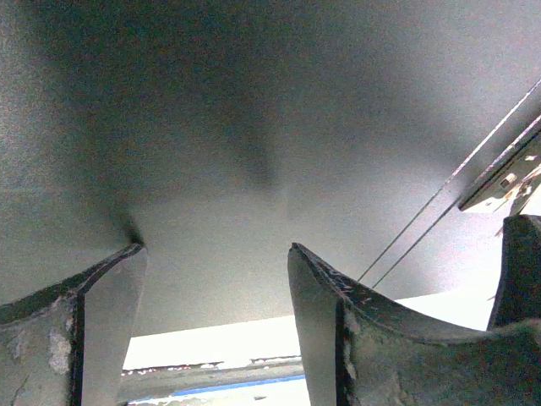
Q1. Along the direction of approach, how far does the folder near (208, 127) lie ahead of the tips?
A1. 0.8 cm

